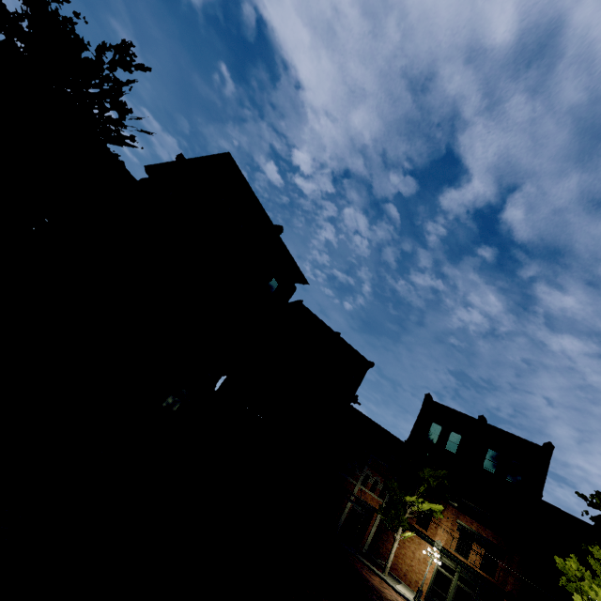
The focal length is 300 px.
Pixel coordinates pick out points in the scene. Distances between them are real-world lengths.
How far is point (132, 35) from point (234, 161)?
248 ft

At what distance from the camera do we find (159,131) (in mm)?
74250

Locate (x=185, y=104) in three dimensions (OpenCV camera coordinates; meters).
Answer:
(-28.59, -48.66, 74.69)

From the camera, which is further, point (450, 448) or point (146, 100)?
point (146, 100)

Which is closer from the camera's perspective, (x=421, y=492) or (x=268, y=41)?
(x=421, y=492)

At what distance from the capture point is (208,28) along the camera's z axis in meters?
70.0

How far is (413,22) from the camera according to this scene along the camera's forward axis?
79.9m

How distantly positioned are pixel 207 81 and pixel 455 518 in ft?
313

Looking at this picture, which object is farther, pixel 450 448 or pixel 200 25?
pixel 200 25

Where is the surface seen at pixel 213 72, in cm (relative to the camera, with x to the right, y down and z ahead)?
(-2150, -5636, 7438)

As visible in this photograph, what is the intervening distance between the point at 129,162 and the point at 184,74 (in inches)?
982

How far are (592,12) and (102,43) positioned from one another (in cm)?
12691

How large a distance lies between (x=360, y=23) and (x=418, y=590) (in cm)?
10962

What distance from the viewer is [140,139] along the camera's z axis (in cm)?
7281

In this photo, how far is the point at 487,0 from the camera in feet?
257

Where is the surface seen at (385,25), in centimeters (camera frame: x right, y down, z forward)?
(2254, -7284, 7969)

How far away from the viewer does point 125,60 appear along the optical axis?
271 inches

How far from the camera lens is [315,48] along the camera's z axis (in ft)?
261

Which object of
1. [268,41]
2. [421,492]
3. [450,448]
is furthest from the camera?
[268,41]

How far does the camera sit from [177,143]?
253 feet

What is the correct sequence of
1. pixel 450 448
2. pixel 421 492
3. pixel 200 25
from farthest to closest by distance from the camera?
pixel 200 25
pixel 450 448
pixel 421 492

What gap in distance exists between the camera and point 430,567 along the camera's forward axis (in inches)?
949

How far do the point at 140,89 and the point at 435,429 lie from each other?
88.8 metres
